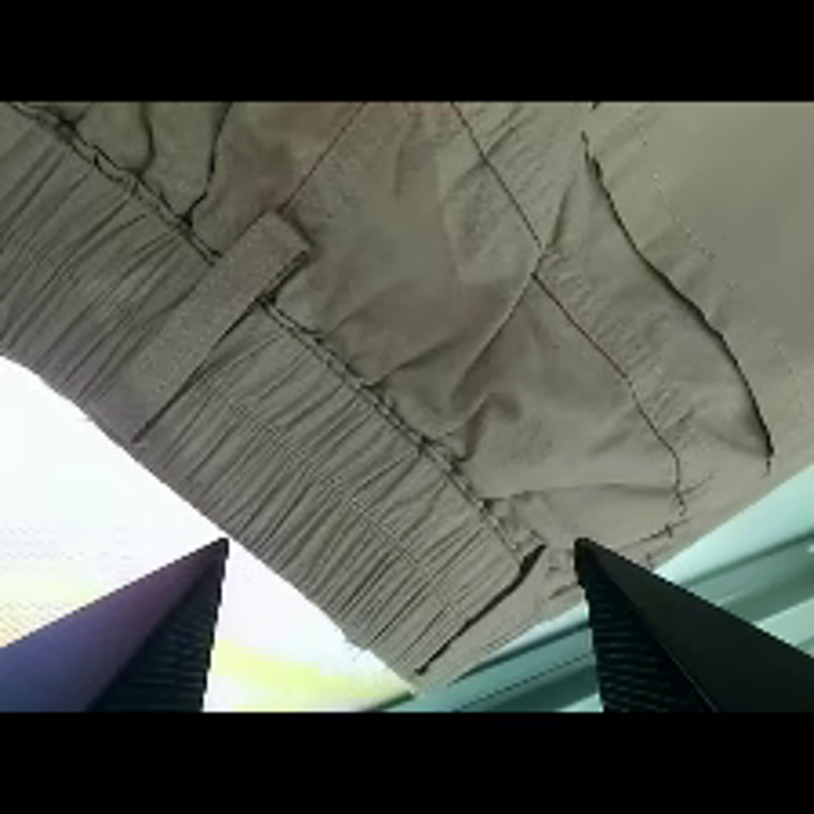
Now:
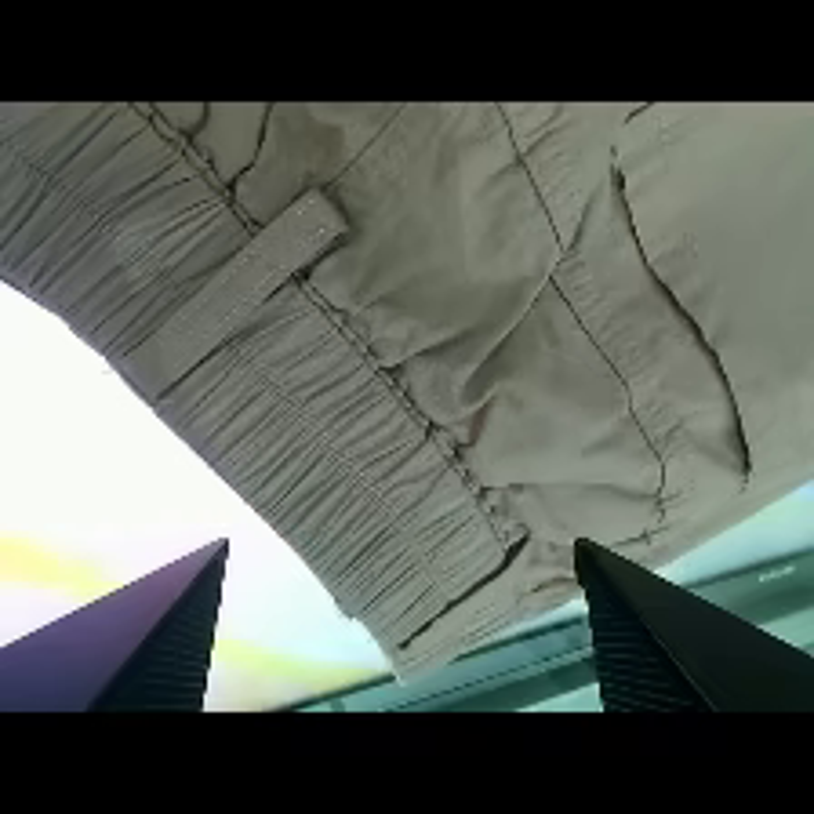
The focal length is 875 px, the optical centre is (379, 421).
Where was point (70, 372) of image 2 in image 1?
[55, 419]
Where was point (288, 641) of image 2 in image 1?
[315, 656]
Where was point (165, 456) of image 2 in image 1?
[162, 489]
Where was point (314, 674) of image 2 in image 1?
[346, 685]
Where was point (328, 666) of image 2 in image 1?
[360, 676]
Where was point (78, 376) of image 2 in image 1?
[63, 421]
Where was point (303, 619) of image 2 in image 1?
[327, 633]
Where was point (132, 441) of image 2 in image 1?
[127, 479]
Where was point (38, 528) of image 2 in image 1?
[46, 573]
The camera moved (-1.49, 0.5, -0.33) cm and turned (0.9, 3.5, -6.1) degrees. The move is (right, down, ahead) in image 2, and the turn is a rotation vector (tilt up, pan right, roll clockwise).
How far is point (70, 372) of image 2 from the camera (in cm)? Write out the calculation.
Same point in image 1: (55, 419)
Lens distortion: small
Without the rotation = (55, 419) rotated by (-0.9, -3.5, 6.1) degrees = (-6, 395)
Disparity in x = -6 - 70 = -76 px
Pixels from centre = -6 - 379 = -385 px
Depth = (focal length * move right - pixels from centre * move ahead) / disparity = (875 * (-1.49) - (-385) * (-0.33)) / (-76) = (-1303.75 - 127.05) / (-76) = -1430.8 / (-76) = 18.8 cm
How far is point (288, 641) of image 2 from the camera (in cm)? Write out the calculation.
Same point in image 1: (315, 656)
Lens distortion: small
Without the rotation = (315, 656) rotated by (-0.9, -3.5, 6.1) degrees = (235, 661)
Disparity in x = 235 - 288 = -53 px
Pixels from centre = 235 - 379 = -144 px
Depth = (focal length * move right - pixels from centre * move ahead) / disparity = (875 * (-1.49) - (-144) * (-0.33)) / (-53) = (-1303.75 - 47.52) / (-53) = -1351.27 / (-53) = 25.5 cm
